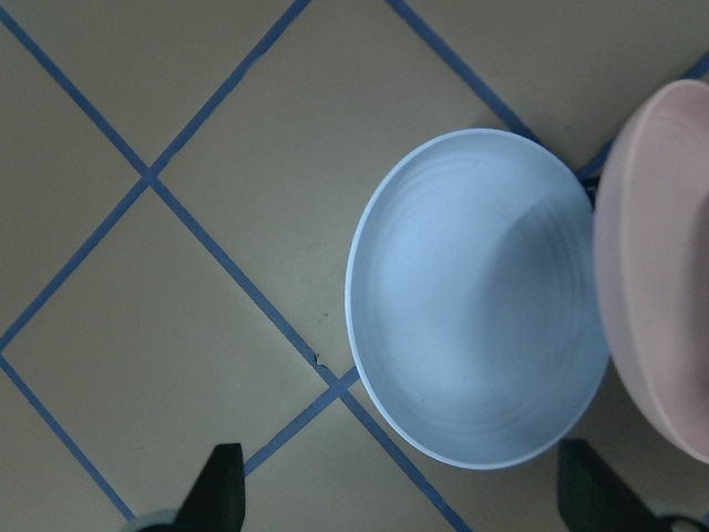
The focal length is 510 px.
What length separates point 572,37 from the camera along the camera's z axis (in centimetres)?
35.3

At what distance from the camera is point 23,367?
480mm

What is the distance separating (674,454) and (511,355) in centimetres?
14.8

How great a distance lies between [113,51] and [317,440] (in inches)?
14.37

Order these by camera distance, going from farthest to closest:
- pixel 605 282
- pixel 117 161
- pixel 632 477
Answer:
pixel 117 161, pixel 632 477, pixel 605 282

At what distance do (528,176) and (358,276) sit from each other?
0.129m

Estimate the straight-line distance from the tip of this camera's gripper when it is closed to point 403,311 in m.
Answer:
0.177

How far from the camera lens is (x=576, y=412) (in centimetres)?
32.2

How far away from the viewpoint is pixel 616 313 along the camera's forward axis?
22.5 centimetres

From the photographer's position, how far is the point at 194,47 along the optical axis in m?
0.412

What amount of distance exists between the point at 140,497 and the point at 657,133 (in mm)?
496

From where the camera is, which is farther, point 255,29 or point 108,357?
point 108,357

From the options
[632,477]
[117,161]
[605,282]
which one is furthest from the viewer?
[117,161]

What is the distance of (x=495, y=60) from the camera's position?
1.197ft

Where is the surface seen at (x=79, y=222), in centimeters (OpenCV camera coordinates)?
(-24.4, -4.0, 45.0)

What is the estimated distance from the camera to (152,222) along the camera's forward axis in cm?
43.6

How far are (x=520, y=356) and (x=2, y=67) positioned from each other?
0.496 m

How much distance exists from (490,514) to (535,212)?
23.9 cm

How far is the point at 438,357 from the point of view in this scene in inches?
13.51

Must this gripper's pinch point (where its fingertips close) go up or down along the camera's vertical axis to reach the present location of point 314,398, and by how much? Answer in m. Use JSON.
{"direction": "down", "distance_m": 0.050}

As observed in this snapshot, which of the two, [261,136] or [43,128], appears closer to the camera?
[261,136]

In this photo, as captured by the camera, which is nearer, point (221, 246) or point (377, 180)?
point (377, 180)

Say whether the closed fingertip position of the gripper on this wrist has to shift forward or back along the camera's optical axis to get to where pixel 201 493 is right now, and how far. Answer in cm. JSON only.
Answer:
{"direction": "back", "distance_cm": 4.2}

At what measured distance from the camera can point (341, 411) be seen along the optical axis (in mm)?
419

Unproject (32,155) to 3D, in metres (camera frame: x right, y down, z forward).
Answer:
(-0.287, -0.099, 0.453)

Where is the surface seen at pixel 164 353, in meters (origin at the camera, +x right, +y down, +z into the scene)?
(-0.168, 0.074, 0.447)

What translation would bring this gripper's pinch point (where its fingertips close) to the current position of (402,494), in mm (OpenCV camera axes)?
(24, 126, 255)
